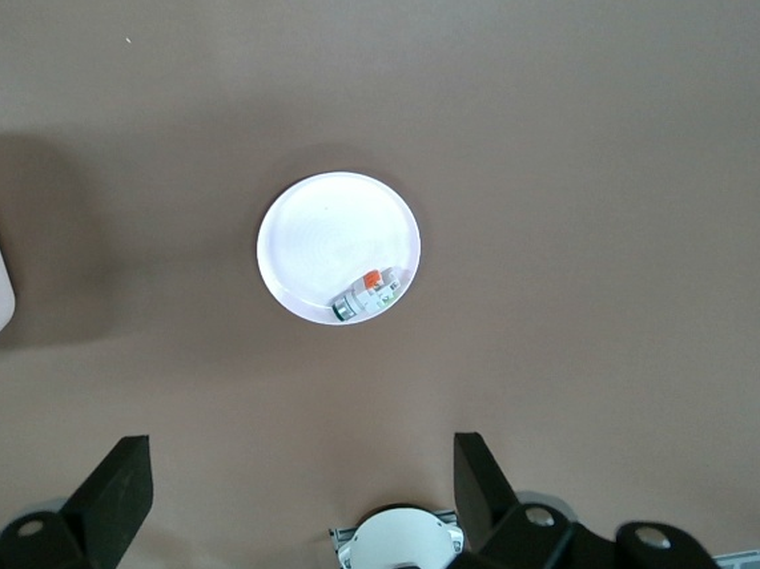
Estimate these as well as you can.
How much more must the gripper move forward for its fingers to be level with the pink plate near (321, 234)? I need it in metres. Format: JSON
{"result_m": 0.435}
